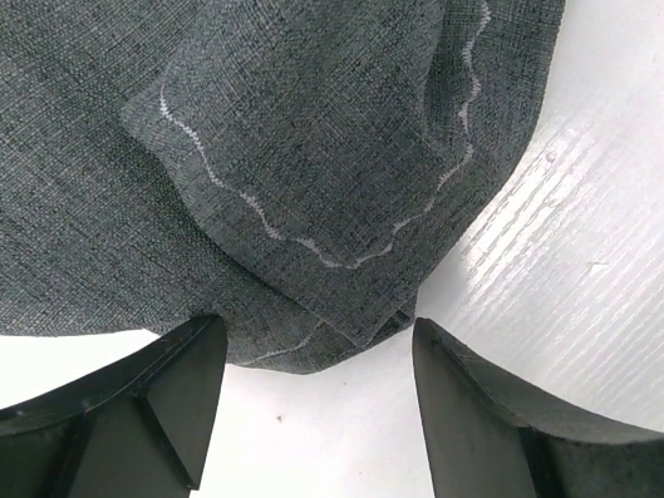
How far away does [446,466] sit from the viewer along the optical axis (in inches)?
3.88

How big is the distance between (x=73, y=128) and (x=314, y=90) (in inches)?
2.50

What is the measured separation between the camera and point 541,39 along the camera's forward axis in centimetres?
13.7

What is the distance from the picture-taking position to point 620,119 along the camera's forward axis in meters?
0.146

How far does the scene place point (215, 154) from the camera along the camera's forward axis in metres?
0.122

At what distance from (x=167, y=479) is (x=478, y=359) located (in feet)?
0.230

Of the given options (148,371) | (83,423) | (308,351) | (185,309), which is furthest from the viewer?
(308,351)

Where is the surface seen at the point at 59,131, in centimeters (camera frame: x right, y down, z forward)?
(-7.1, -3.0, 12.5)

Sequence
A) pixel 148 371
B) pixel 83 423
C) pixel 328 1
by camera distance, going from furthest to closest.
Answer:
pixel 328 1
pixel 148 371
pixel 83 423

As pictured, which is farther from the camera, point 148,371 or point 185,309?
point 185,309

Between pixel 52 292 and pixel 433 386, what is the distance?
0.333 feet

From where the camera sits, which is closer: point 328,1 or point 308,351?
point 328,1

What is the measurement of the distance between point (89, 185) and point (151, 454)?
74 mm

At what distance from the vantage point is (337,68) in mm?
122

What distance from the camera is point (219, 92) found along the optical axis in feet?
0.380

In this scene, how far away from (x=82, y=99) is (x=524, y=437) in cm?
12.9

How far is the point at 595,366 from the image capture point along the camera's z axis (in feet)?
0.581

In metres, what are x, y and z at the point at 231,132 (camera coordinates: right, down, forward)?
(-0.025, -0.028, 0.119)

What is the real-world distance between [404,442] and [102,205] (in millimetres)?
148

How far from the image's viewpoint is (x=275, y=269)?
0.138 metres

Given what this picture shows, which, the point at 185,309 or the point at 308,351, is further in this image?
the point at 308,351

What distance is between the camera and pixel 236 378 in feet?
0.650

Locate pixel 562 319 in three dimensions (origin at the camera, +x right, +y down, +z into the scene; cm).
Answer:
(8.2, 2.5, 17.2)
